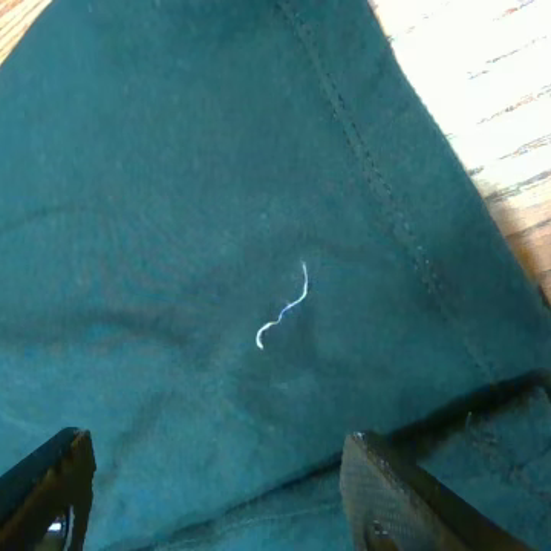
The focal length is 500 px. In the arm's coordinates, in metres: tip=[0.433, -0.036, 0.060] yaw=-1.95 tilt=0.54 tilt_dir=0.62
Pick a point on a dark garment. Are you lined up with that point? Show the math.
Dark garment: at (195, 146)
Where the gripper would land: (315, 357)
Offset right in the picture ≈ -0.044 m
Offset up in the picture ≈ 0.067 m
Picture right, in the arm's axes = (cos(yaw), sin(yaw)) = (cos(-1.95), sin(-1.95)) = (-0.370, -0.929)
Picture up, in the arm's axes = (-sin(yaw), cos(yaw)) = (0.929, -0.370)
Move = offset right × picture right + offset up × picture up = -0.044 × (-0.370, -0.929) + 0.067 × (0.929, -0.370) = (0.079, 0.016) m
Goal = tip + move = (0.433, -0.036) + (0.079, 0.016) = (0.512, -0.020) m
Distance to move = √(0.079² + 0.016²) = 0.081 m
Lined up (within 0.02 m)? 0.081 ≥ 0.02, so no
